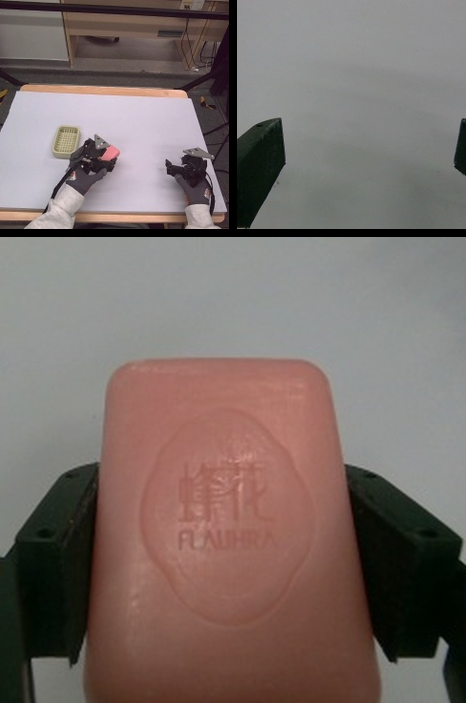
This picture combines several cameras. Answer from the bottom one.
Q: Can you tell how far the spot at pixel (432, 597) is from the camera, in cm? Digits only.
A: 7.1
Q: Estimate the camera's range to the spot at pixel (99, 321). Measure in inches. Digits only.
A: 8.0
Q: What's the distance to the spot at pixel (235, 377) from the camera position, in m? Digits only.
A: 0.084
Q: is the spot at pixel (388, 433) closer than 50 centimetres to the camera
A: Yes
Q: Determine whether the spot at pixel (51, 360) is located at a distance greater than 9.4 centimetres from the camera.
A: Yes
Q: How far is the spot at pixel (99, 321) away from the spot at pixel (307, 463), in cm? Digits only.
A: 16.4
